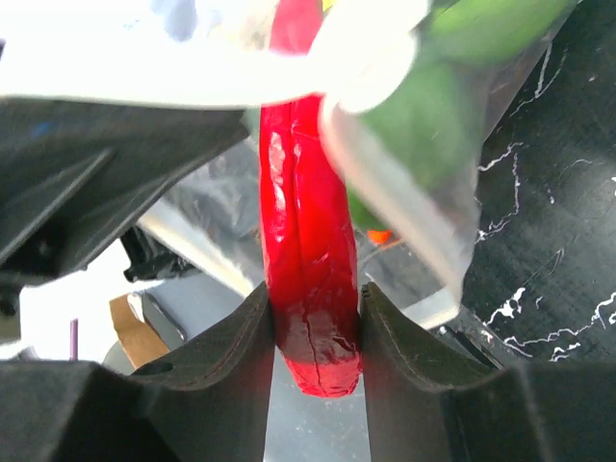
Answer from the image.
The depth of the surface at 524,265 is 25 cm.
The depth of the red chilli at 306,231 is 11 cm.
The depth of the surface at 463,346 is 31 cm.
